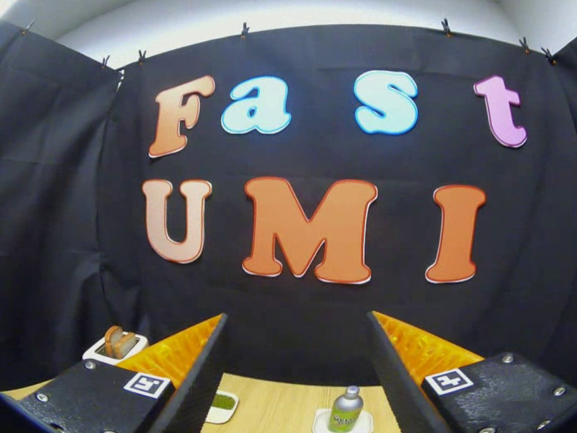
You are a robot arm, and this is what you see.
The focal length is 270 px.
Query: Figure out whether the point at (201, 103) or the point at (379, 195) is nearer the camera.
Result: point at (379, 195)
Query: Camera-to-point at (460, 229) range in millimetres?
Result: 614
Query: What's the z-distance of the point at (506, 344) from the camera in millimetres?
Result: 550
